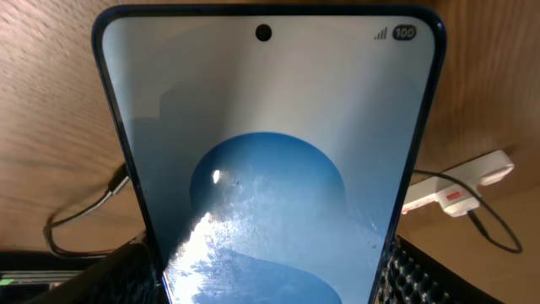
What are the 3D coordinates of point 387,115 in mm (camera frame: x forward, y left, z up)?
(69, -29, 9)

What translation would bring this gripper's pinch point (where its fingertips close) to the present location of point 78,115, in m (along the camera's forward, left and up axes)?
(0.065, 0.114, 0.056)

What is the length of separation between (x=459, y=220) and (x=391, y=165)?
0.826 meters

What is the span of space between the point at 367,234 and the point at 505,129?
1.129 feet

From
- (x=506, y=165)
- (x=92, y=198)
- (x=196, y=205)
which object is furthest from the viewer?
(x=506, y=165)

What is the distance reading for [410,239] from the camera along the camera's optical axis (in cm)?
77.5

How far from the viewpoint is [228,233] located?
0.088m

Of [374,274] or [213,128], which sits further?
[374,274]

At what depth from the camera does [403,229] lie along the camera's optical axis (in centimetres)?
72.9

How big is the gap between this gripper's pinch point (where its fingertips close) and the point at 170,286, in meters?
0.040

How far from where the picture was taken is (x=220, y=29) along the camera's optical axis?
0.061m

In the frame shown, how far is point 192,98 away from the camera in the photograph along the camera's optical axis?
0.225ft

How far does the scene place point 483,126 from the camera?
0.976 ft

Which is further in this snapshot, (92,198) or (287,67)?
(92,198)

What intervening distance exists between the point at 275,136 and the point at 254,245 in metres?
0.039

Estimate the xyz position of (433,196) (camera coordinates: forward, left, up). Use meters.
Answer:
(0.403, -0.238, -0.065)

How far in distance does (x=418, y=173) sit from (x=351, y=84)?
365 mm

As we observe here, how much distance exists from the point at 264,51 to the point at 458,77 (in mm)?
212

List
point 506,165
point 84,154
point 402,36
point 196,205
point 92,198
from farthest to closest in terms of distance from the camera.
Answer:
1. point 506,165
2. point 92,198
3. point 84,154
4. point 196,205
5. point 402,36

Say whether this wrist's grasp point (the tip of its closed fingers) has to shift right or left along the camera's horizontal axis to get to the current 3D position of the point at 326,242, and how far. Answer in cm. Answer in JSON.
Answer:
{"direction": "right", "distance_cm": 1.9}

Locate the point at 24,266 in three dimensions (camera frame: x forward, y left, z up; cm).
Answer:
(32.0, 29.2, -13.4)

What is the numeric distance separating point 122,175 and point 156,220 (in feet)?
0.502

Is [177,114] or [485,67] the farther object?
[485,67]

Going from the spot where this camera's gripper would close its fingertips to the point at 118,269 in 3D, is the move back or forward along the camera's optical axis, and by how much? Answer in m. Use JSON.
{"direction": "back", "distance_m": 0.022}

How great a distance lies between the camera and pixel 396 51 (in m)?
0.062

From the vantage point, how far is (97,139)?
18.1 cm

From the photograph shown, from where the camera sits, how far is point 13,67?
0.420 feet
